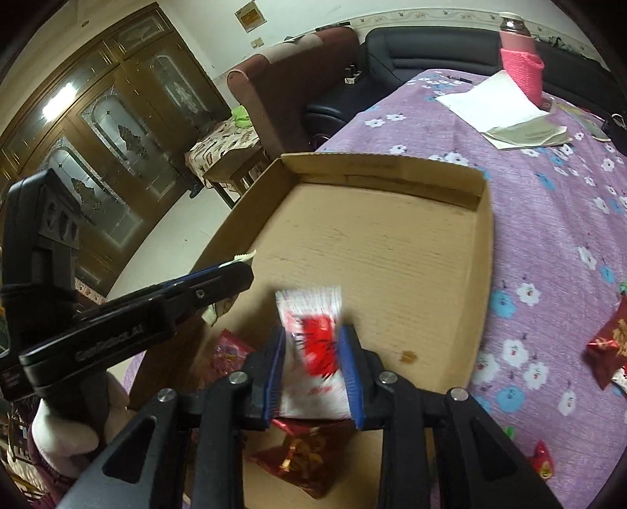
* **3D distance between the dark red packet at [302, 458] and the point at [438, 177]:** 21.6 cm
* **the point at [201, 230] distance from viewpoint:** 188.3 cm
* **line length the point at [504, 309] to the point at [184, 174]:** 321.0 cm
* **depth reading for the dark red packet at [302, 458]:** 9.7 cm
* **real distance the point at [201, 230] to the point at [161, 129]:** 156.2 cm
